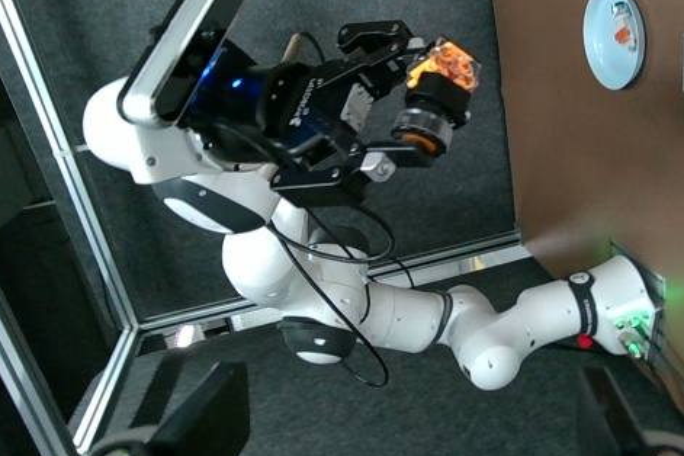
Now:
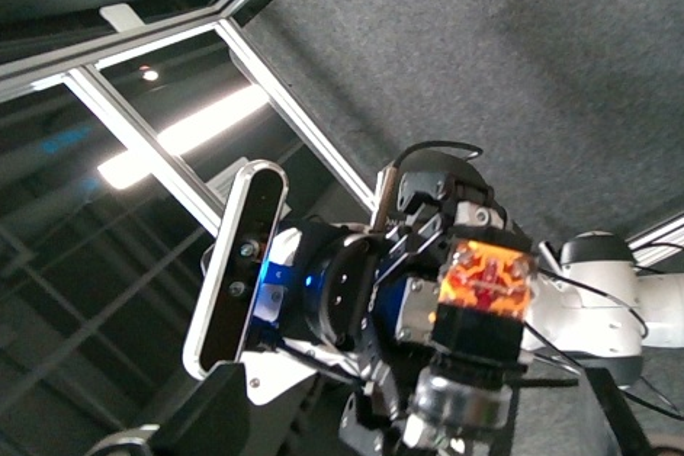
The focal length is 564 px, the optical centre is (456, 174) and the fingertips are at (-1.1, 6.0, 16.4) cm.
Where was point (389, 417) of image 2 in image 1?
[348, 157]
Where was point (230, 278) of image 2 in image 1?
[191, 48]
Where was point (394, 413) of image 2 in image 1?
[354, 152]
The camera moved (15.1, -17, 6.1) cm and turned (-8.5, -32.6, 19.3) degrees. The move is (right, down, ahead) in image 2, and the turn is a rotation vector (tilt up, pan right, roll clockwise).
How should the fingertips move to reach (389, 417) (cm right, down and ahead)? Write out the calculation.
Same point in image 1: (348, 157)
Lens distortion: small
Corrected for the turn = (348, 157) rotated by (8.5, 32.6, -19.3) degrees = (661, 50)
Parallax in y = 50 - 417 = -367 px
Pixels from centre = 50 - 174 = -124 px
Depth = (focal length * move down - pixels from centre * move ahead) / parallax = (564 * (-17) - (-124) * 6.1) / (-367) = (-9588 - (-756.4)) / (-367) = -8831.6 / (-367) = 24.1 cm
Right of the camera = (x - centre x) * depth / focal length = (389 - 456) * 24.1 / 564 = -2.9 cm
Down from the camera = (y - centre y) * depth / focal length = (417 - 174) * 24.1 / 564 = 10.4 cm
Offset = (right, down, depth) - fingertips = (-2.9, 10.4, 24.1) - (-1.1, 6.0, 16.4) = (-1.8, 4.4, 7.7) cm
Would closing now pinch that exact spot? no
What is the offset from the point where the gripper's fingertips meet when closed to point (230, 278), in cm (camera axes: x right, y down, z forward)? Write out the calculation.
Same point in image 1: (191, 48)
Lens distortion: small
Corrected for the turn = (191, 48) rotated by (8.5, 32.6, -19.3) degrees = (483, 12)
Parallax in y = 12 - 278 = -266 px
Pixels from centre = 12 - 174 = -162 px
Depth = (focal length * move down - pixels from centre * move ahead) / parallax = (564 * (-17) - (-162) * 6.1) / (-266) = (-9588 - (-988.2)) / (-266) = -8599.8 / (-266) = 32.3 cm
Right of the camera: about -13.1 cm
Down from the camera: about 6.0 cm
Offset = (right, down, depth) - fingertips = (-13.1, 6.0, 32.3) - (-1.1, 6.0, 16.4) = (-12.0, 0.0, 15.9) cm
Would closing now pinch that exact spot? no
